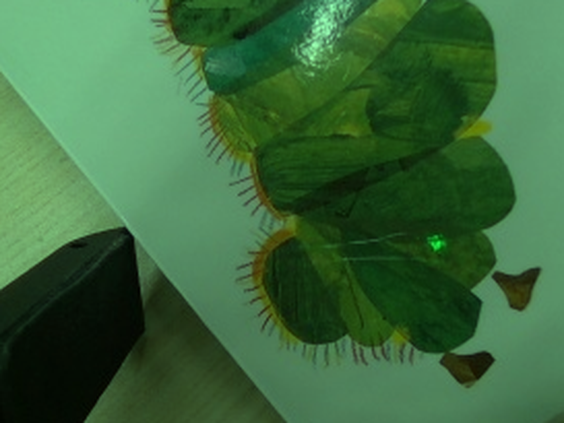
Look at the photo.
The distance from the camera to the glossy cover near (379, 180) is 6 cm.
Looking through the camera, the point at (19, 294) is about 7 cm away.
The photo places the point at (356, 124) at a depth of 6 cm.
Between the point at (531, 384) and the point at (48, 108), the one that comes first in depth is the point at (531, 384).
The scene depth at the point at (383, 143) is 6 cm.
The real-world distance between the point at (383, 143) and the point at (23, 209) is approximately 9 cm.
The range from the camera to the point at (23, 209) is 11 cm.
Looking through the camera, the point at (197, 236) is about 7 cm away.
